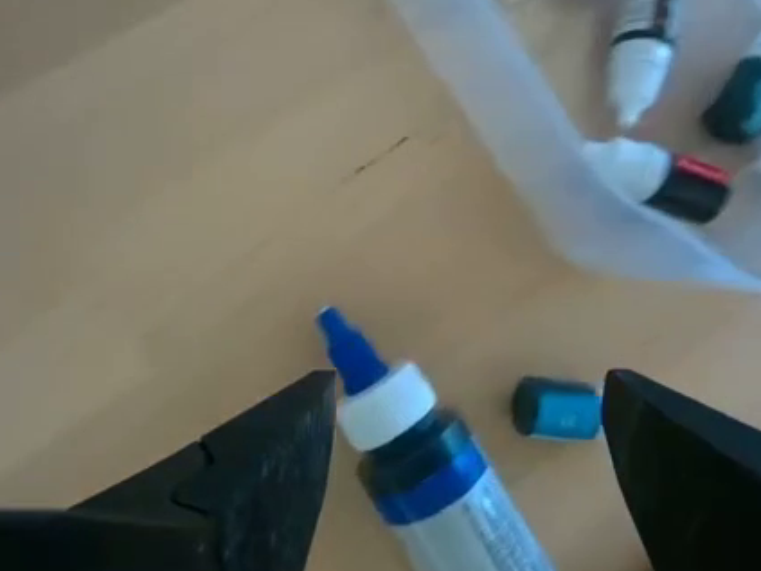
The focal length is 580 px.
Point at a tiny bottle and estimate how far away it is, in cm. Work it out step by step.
Pixel: (639, 45)
Opposite edges: (612, 40), (672, 52)
Span in pixels = sqrt((672 - 612)^2 + (52 - 40)^2) = 61 px
True span: about 2.0 cm
Depth = focal length * true span / span in pixels = 580 * 2.0 / 61 = 19.0 cm
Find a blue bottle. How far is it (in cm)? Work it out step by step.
Pixel: (479, 561)
Opposite edges: (376, 505), (476, 444)
Span in pixels = sqrt((476 - 376)^2 + (505 - 444)^2) = 117 px
True span: about 3.3 cm
Depth = focal length * true span / span in pixels = 580 * 3.3 / 117 = 16.4 cm
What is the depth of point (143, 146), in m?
0.18
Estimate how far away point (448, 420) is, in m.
0.17
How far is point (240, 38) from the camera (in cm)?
18.9
